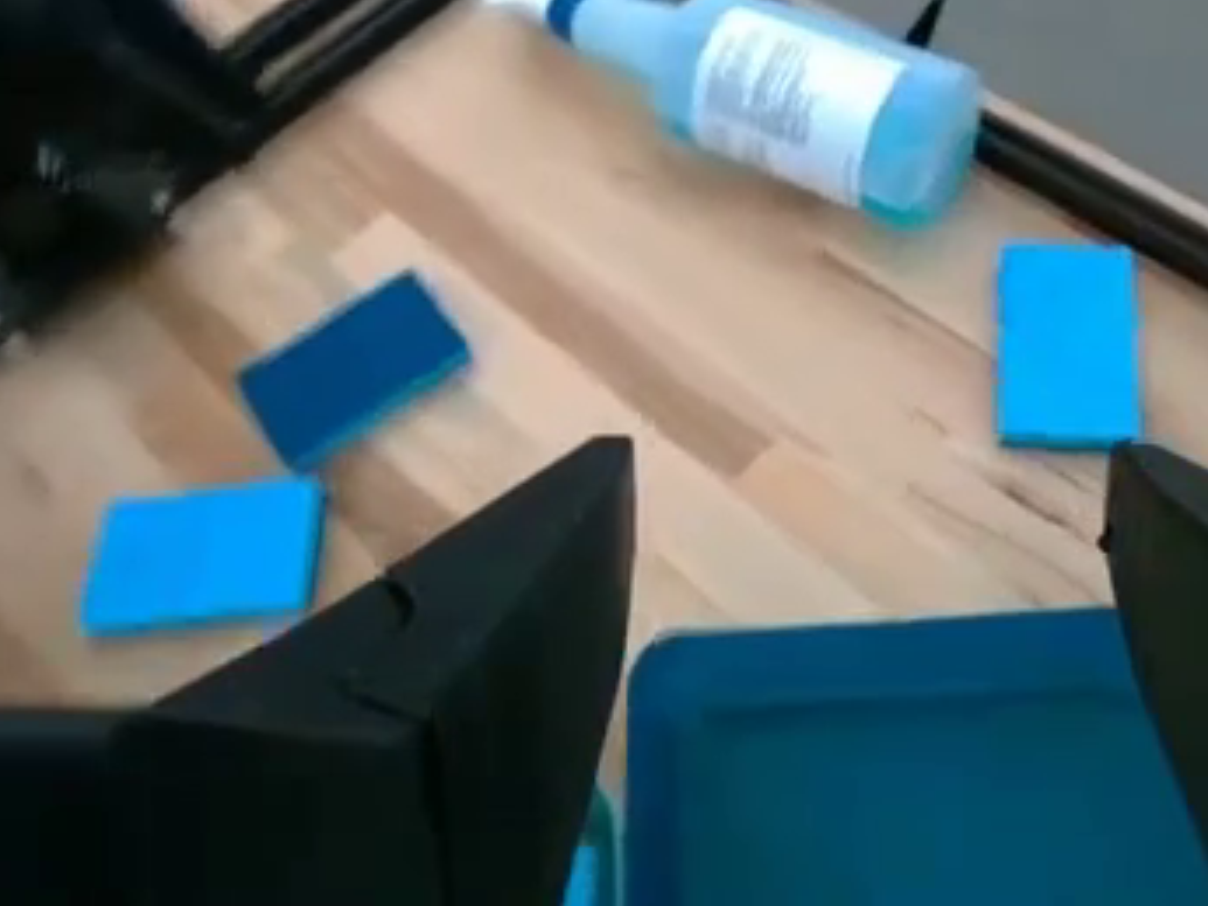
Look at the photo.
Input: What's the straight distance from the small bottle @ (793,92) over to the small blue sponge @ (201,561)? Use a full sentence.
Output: The estimated distance from the small blue sponge @ (201,561) to the small bottle @ (793,92) is 13.9 inches.
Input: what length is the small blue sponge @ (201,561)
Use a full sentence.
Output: The actual length of the small blue sponge @ (201,561) is close to 4.2 inches.
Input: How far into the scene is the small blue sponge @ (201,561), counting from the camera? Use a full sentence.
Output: Measured from the camera, the small blue sponge @ (201,561) is 20.5 inches away.
